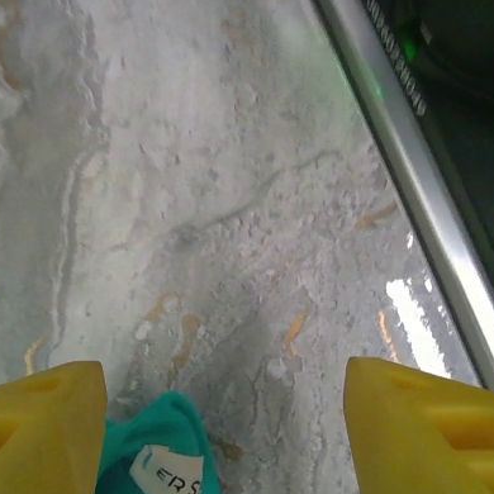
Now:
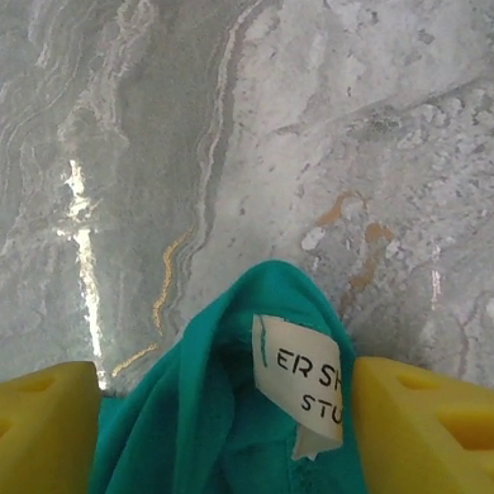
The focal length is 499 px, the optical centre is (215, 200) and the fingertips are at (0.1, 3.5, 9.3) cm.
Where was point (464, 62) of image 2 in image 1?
[240, 192]
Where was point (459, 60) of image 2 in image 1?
[236, 190]
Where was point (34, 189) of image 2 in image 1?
out of view
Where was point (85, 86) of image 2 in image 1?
out of view
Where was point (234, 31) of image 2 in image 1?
[73, 170]
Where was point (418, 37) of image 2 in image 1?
[208, 174]
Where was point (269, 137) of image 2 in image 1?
[105, 253]
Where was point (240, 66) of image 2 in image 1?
[79, 198]
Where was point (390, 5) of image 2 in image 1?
[188, 151]
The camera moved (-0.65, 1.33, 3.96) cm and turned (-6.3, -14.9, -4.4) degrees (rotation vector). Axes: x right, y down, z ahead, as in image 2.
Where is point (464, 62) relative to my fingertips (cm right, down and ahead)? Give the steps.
In image 1: (240, 192)
Lens distortion: small
Without the rotation = (240, 192) rotated by (6.3, 14.9, 4.4) degrees = (378, 142)
Disparity in x = 378 − 464 = -86 px
Pixels from centre = 378 − 215 = 163 px
Depth = (focal length × move right − pixels from centre × move ahead) ÷ disparity = (499 × (-0.65) − 163 × 3.96) ÷ (-86) = (-324.35 − 645.48) ÷ (-86) = -969.83 ÷ (-86) = 11.3 cm
Right of the camera = (x − centre x) × depth ÷ focal length = (464 − 215) × 11.3 ÷ 499 = 5.6 cm
Down from the camera = (y − centre y) × depth ÷ focal length = (62 − 200) × 11.3 ÷ 499 = -3.1 cm
Offset = (right, down, depth) − fingertips = (5.6, -3.1, 11.3) − (0.1, 3.5, 9.3) = (5.5, -6.6, 2.0) cm
Would the fingertips close on that exact spot? no
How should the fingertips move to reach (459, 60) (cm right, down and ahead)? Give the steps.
In image 1: (236, 190)
Lens distortion: small
Without the rotation = (236, 190) rotated by (6.3, 14.9, 4.4) degrees = (374, 140)
Disparity in x = 374 − 459 = -85 px
Pixels from centre = 374 − 215 = 159 px
Depth = (focal length × move right − pixels from centre × move ahead) ÷ disparity = (499 × (-0.65) − 159 × 3.96) ÷ (-85) = (-324.35 − 629.64) ÷ (-85) = -953.99 ÷ (-85) = 11.2 cm
Right of the camera = (x − centre x) × depth ÷ focal length = (459 − 215) × 11.2 ÷ 499 = 5.5 cm
Down from the camera = (y − centre y) × depth ÷ focal length = (60 − 200) × 11.2 ÷ 499 = -3.1 cm
Offset = (right, down, depth) − fingertips = (5.5, -3.1, 11.2) − (0.1, 3.5, 9.3) = (5.4, -6.6, 1.9) cm
Would the fingertips close on that exact spot? no
